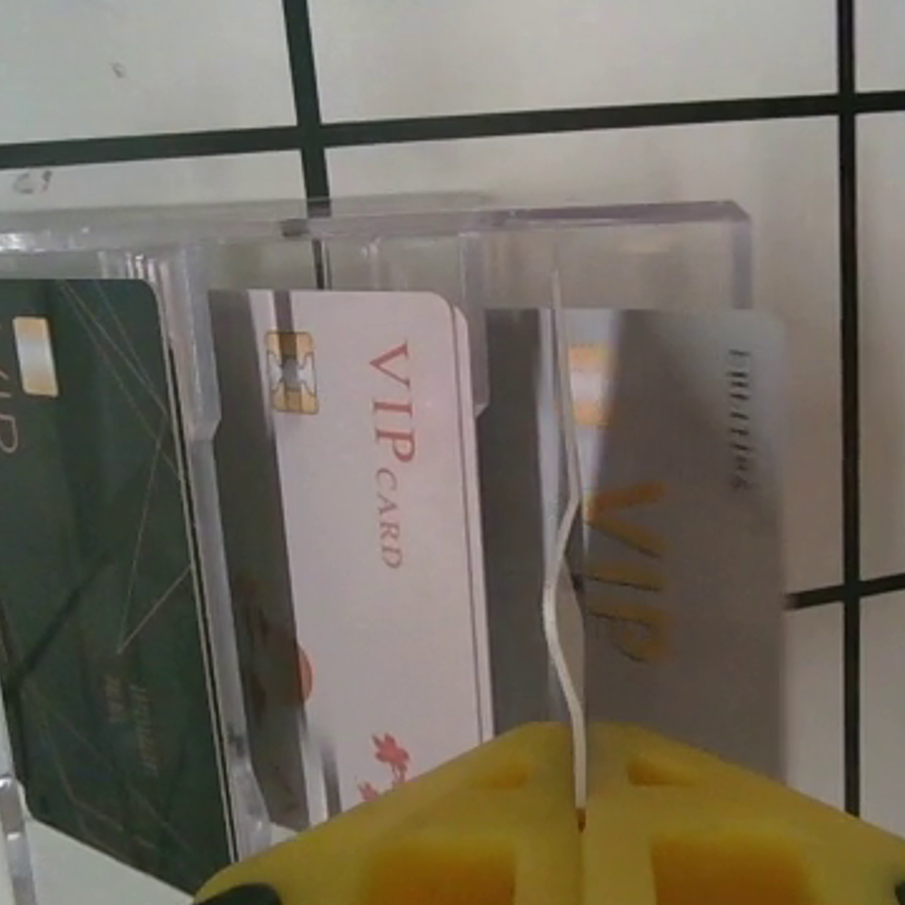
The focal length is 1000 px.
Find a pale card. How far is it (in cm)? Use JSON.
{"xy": [383, 526], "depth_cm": 13.2}
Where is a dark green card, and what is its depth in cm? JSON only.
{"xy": [94, 551], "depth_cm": 13.5}
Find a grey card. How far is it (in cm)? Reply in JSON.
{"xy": [685, 526], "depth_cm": 13.1}
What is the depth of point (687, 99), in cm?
18.1
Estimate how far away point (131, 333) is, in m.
0.125
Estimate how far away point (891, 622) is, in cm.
21.5
